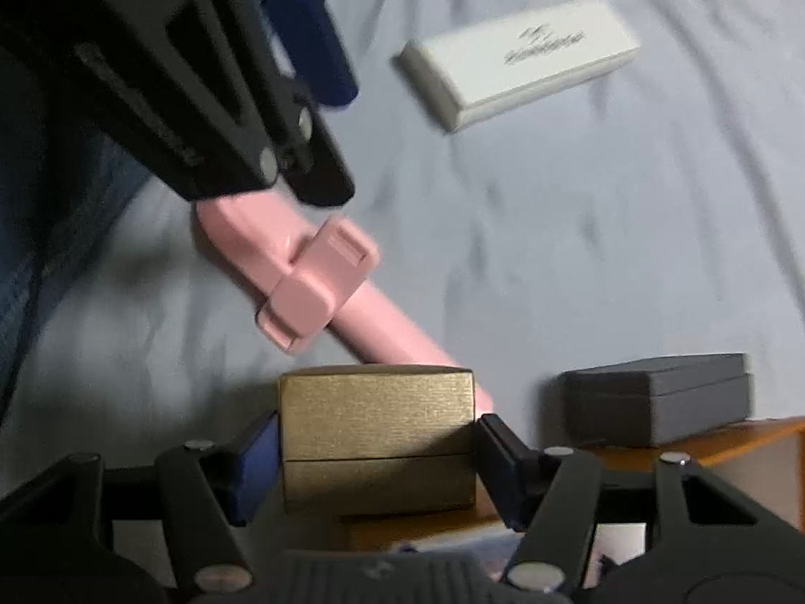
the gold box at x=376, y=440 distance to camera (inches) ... 5.0
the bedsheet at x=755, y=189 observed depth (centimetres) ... 29.9
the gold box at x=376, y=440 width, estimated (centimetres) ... 4.6
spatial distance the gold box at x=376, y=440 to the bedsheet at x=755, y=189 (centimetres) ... 32.9
